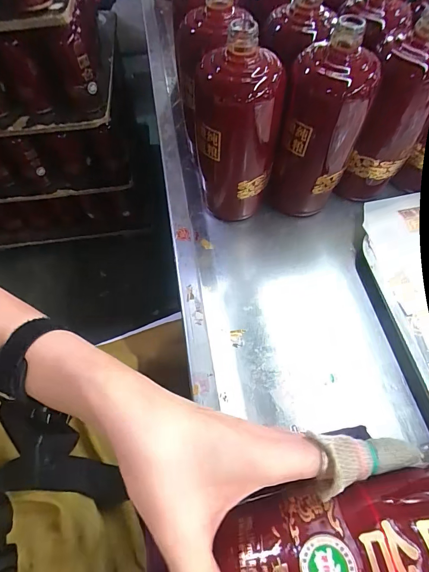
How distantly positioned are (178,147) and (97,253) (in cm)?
84.5

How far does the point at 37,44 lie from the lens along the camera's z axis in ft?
2.27

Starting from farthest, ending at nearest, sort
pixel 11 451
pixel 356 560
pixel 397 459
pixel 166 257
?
pixel 166 257, pixel 11 451, pixel 397 459, pixel 356 560

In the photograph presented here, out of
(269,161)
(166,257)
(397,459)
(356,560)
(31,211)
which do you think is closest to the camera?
(356,560)

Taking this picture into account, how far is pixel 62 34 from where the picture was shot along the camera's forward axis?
686 mm

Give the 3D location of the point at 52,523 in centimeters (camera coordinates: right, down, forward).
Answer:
(-13.4, 19.7, 28.1)

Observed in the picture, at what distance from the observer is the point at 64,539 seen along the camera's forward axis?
0.908 ft

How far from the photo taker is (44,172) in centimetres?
95.7

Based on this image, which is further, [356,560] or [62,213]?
[62,213]

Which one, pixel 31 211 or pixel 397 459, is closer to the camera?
pixel 397 459

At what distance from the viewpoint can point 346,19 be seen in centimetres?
29.1

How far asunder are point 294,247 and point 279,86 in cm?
17.0

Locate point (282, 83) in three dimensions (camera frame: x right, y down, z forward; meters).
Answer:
(0.063, -0.187, 0.313)

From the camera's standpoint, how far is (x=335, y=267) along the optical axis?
15.21 inches

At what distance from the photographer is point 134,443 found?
17.2 cm

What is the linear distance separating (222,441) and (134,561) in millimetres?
263

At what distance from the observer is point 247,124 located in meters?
0.32

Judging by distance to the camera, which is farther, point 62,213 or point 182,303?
point 62,213

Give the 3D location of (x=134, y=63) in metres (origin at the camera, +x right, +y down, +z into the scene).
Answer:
(-0.498, -1.387, 2.108)

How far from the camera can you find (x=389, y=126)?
36.7 cm

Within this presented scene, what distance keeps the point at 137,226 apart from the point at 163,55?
0.61 meters

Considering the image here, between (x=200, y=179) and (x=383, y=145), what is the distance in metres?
0.22

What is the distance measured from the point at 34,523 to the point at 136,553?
11.6 cm
